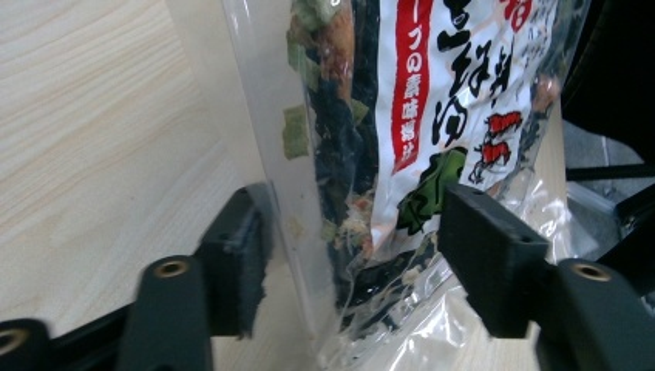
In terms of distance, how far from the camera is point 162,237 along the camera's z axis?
0.154 metres

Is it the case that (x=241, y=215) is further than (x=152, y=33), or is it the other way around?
(x=152, y=33)

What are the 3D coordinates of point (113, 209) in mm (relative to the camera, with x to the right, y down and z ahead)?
(-100, 11, 155)

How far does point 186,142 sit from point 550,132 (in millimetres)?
297

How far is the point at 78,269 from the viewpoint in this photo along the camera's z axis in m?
0.137

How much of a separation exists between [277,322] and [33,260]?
10.2 centimetres

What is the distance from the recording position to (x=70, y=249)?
141 millimetres

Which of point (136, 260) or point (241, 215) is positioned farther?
point (136, 260)

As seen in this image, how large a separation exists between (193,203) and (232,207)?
0.296 feet

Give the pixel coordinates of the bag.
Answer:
[402, 116]

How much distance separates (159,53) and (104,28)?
39 millimetres

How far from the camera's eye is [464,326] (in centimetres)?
16.9

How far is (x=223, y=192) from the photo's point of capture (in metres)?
0.175

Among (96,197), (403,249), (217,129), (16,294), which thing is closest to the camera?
(403,249)

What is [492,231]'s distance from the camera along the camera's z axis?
0.078m

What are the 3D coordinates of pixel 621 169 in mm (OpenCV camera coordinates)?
(1013, -57, 1146)

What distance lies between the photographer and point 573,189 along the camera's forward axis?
127.8 centimetres

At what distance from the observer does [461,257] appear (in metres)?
0.092
